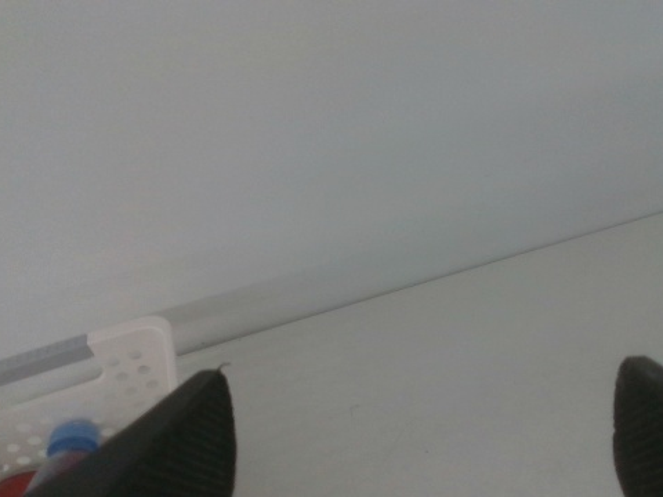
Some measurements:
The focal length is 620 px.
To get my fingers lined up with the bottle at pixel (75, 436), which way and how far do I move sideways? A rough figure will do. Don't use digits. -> Ten inches to the left.
